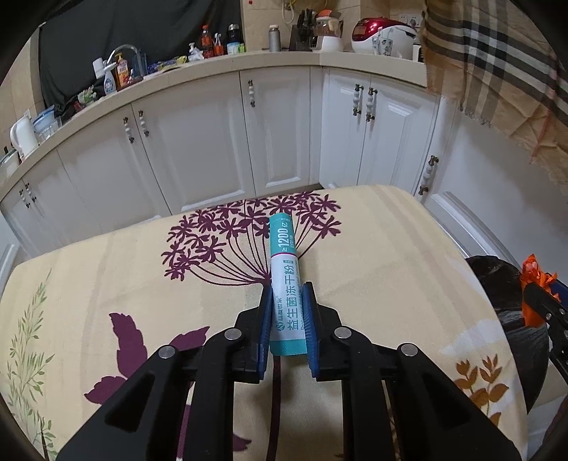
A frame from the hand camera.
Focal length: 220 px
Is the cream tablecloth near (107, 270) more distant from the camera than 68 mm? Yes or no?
Yes.

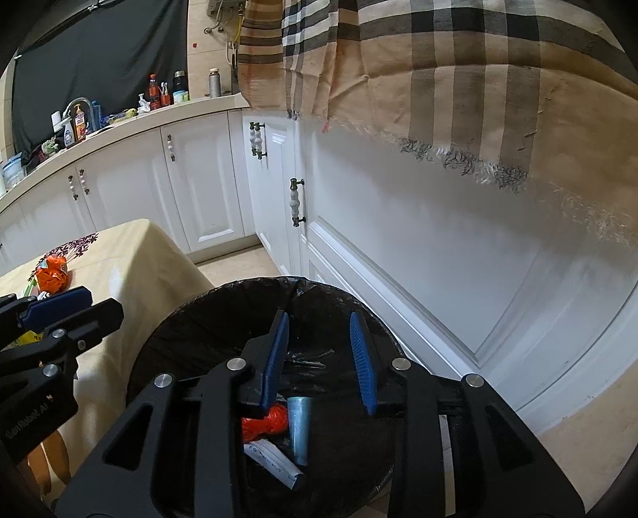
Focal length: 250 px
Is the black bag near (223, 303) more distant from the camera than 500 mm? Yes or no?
No.

